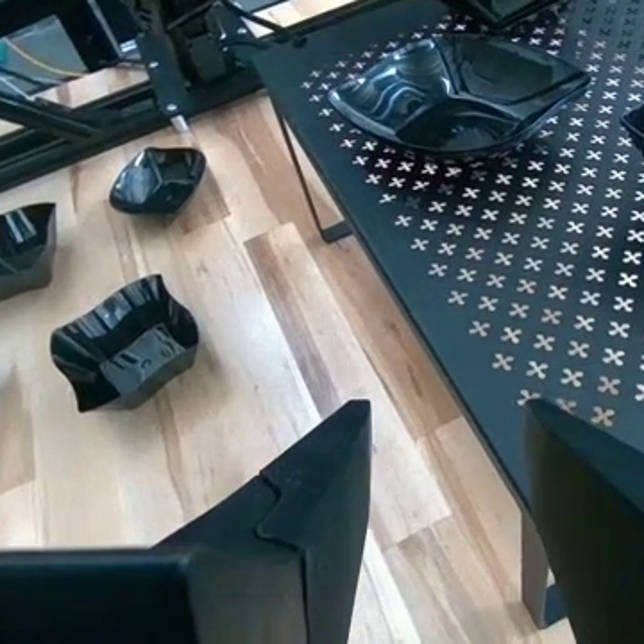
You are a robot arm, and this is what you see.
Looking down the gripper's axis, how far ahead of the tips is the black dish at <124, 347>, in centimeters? 28.0
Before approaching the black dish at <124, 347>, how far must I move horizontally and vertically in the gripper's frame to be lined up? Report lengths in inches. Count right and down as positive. [-8.1, 4.1]
